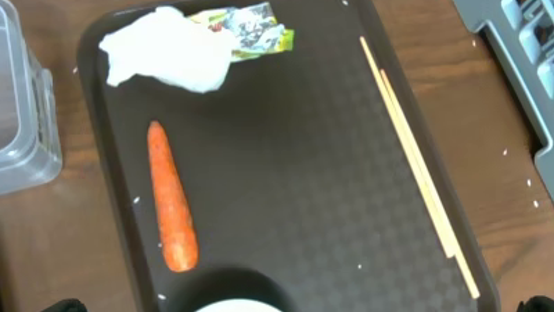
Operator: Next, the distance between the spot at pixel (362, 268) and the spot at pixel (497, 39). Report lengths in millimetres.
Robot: 275
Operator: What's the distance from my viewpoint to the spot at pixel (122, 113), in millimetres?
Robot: 427
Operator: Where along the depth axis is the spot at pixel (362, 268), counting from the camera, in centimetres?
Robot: 40.3
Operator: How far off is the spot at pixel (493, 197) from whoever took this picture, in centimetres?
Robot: 43.8
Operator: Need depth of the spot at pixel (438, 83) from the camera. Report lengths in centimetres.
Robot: 47.2
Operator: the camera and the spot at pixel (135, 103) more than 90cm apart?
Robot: no
